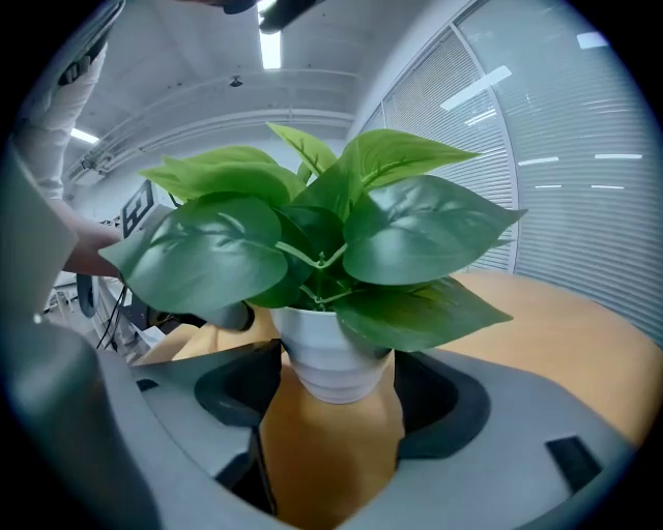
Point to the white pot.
(326, 357)

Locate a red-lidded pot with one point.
can't see any red-lidded pot

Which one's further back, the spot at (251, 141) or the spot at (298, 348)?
spot at (251, 141)

